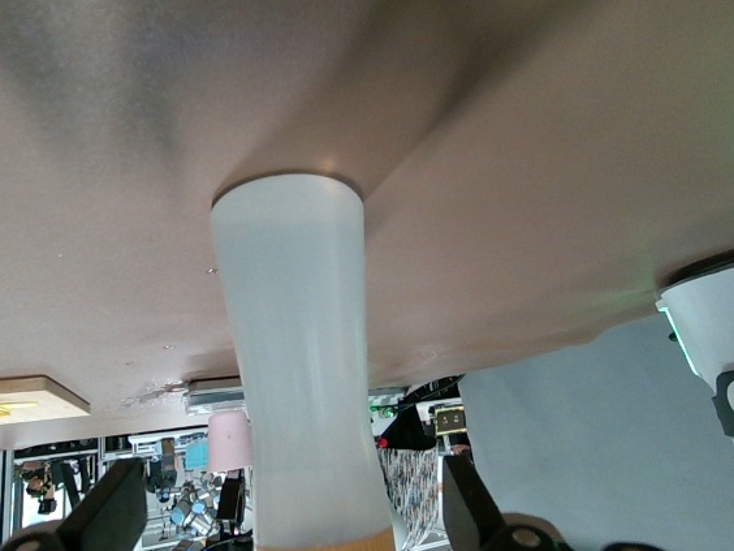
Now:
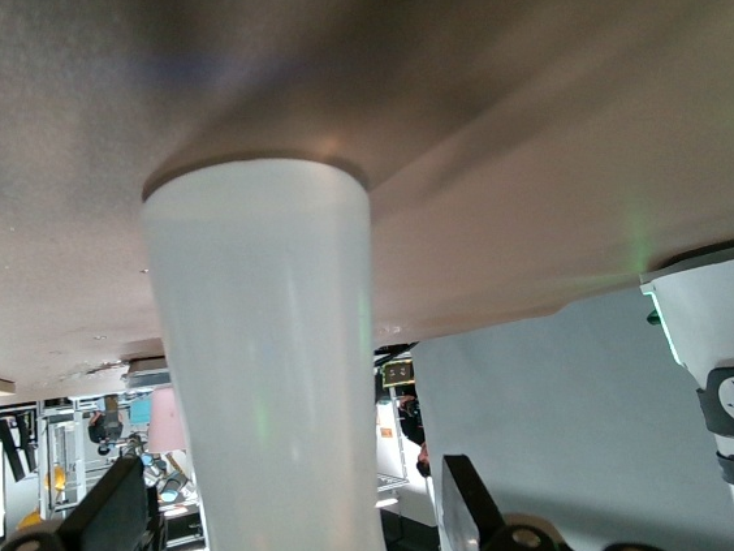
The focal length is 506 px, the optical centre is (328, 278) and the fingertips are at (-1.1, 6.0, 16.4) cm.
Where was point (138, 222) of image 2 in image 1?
[207, 224]
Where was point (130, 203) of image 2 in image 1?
[202, 209]
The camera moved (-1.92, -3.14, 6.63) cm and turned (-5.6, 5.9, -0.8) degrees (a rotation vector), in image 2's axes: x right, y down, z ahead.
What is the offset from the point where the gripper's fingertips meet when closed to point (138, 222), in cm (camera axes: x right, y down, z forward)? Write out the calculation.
Same point in image 1: (207, 224)
Lens distortion: small
Corrected for the turn = (207, 224) rotated by (5.6, -5.9, 0.8) degrees = (149, 169)
Disparity in y = 169 - 222 = -53 px
Pixels from centre = 169 - 278 = -109 px
Depth = (focal length × move down - pixels from centre × move ahead) / disparity = (506 × (-3.14) - (-109) × 6.63) / (-53) = (-1588.84 - (-722.67)) / (-53) = -866.17 / (-53) = 16.3 cm
Right of the camera = (x - centre x) × depth / focal length = (138 - 328) × 16.3 / 506 = -6.1 cm
Down from the camera = (y - centre y) × depth / focal length = (222 - 278) × 16.3 / 506 = -1.8 cm
Offset = (right, down, depth) - fingertips = (-6.1, -1.8, 16.3) - (-1.1, 6.0, 16.4) = (-5.0, -7.8, -0.1) cm
Between the fingers? no
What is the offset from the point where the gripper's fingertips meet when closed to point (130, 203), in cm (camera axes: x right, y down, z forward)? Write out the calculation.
Same point in image 1: (202, 209)
Lens distortion: small
Corrected for the turn = (202, 209) rotated by (5.6, -5.9, 0.8) degrees = (143, 152)
Disparity in y = 152 - 203 = -51 px
Pixels from centre = 152 - 278 = -126 px
Depth = (focal length × move down - pixels from centre × move ahead) / disparity = (506 × (-3.14) - (-126) × 6.63) / (-51) = (-1588.84 - (-835.38)) / (-51) = -753.46 / (-51) = 14.8 cm
Right of the camera = (x - centre x) × depth / focal length = (130 - 328) × 14.8 / 506 = -5.8 cm
Down from the camera = (y - centre y) × depth / focal length = (203 - 278) × 14.8 / 506 = -2.2 cm
Offset = (right, down, depth) - fingertips = (-5.8, -2.2, 14.8) - (-1.1, 6.0, 16.4) = (-4.7, -8.2, -1.6) cm
Between the fingers? no
